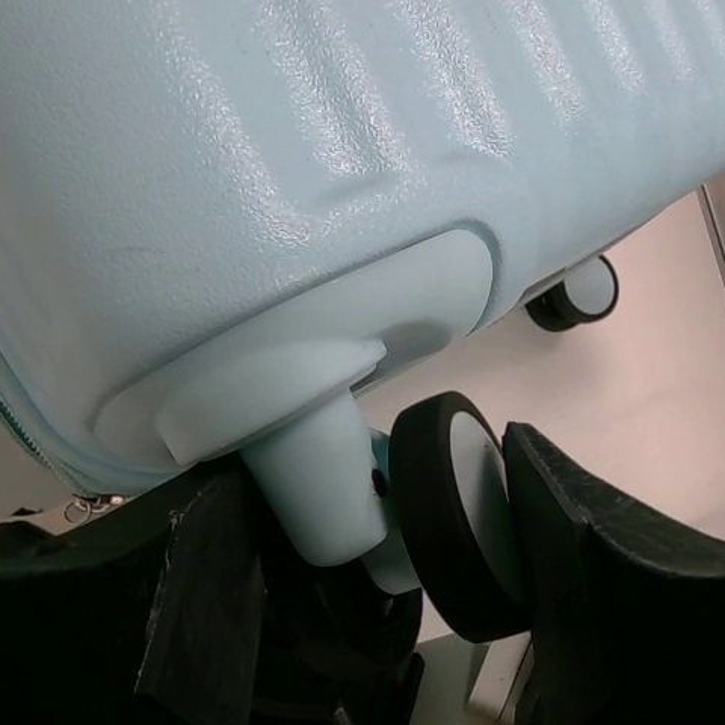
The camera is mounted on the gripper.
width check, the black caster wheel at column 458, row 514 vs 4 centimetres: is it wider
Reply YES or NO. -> NO
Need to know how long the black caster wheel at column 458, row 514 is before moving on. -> My estimate is 5.4 centimetres.
